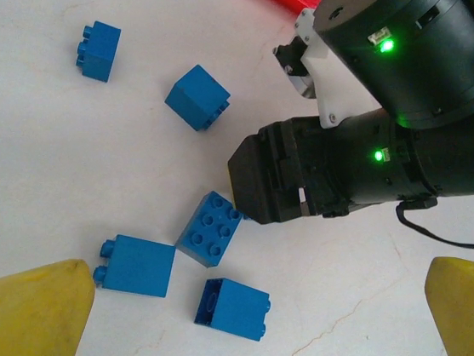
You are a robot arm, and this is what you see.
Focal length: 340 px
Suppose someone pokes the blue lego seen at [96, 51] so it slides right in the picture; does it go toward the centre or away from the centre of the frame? Toward the centre.
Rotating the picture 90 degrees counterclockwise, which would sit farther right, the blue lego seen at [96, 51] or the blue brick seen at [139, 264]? The blue brick.
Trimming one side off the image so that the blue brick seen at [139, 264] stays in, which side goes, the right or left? Right.
